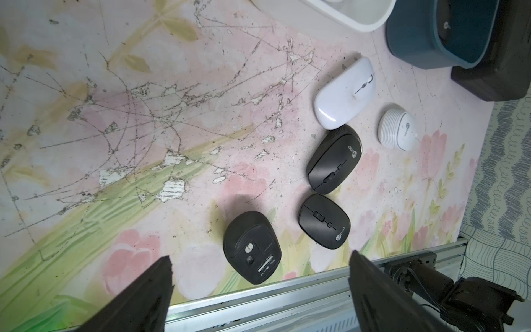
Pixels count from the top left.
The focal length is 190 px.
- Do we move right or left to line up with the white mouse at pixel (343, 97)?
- To center on the white mouse at pixel (343, 97), the arm must translate right.
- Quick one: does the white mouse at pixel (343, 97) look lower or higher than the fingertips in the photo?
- The white mouse at pixel (343, 97) is higher in the photo.
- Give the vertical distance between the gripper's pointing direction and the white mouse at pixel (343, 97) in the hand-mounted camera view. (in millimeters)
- To bring the jaws onto the white mouse at pixel (343, 97) vertically in the wrist view, the gripper should travel 49 mm up.
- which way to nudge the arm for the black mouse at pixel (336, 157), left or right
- In this image, the black mouse at pixel (336, 157) sits on the gripper's right.
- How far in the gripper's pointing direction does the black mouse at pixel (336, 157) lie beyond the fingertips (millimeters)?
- Ignoring sideways offset, the black mouse at pixel (336, 157) is ahead of the fingertips along the gripper's axis by 158 mm.
